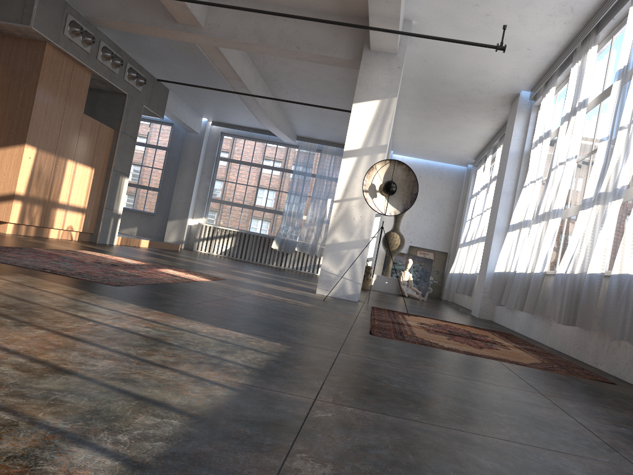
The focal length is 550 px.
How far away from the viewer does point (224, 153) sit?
1686 centimetres

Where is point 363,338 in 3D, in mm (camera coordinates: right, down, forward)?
(167, 615, 3802)

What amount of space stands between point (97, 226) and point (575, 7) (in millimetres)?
8180

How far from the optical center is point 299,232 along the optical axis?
16.0 meters

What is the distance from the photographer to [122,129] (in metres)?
9.82

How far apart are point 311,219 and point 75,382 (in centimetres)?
1467

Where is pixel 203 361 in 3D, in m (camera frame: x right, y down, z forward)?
(-0.54, 0.44, 2.15)

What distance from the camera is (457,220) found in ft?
52.2

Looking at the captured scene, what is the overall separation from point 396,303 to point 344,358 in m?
6.30

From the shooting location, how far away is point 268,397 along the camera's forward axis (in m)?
1.80

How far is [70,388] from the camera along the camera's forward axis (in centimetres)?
151

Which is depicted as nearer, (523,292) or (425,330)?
(425,330)

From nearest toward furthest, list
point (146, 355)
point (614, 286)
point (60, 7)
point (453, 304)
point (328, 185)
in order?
1. point (146, 355)
2. point (614, 286)
3. point (60, 7)
4. point (453, 304)
5. point (328, 185)

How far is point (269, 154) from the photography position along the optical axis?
16.7 metres

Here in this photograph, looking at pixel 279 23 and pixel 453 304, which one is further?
pixel 453 304

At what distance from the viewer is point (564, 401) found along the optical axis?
9.23 feet

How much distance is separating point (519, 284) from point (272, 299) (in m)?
3.46

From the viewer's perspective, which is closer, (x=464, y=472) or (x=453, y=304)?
(x=464, y=472)

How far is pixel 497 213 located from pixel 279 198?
28.1 feet

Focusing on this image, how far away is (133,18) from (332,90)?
14.4 feet

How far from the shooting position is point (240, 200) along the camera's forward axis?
16.8 metres

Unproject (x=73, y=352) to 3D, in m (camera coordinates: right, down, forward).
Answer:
(-0.92, 0.36, 1.90)

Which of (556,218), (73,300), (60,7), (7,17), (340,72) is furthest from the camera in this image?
(340,72)
